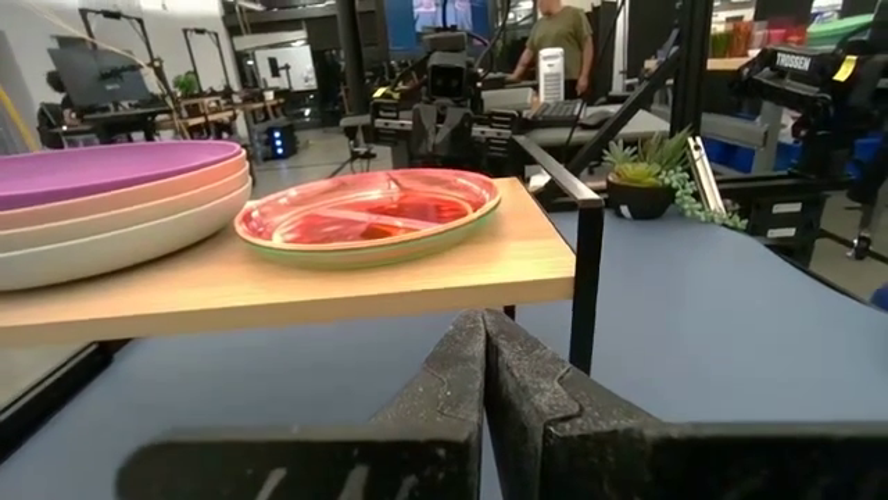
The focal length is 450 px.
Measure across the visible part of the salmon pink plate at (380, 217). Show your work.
Physical span ~ 13.6 cm
Edges: (237, 234), (498, 205)
Span in the image = sqrt((498 - 237)**2 + (234 - 205)**2) = 263 px
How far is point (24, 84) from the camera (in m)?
3.706
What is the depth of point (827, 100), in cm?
69.0
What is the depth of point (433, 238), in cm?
21.4
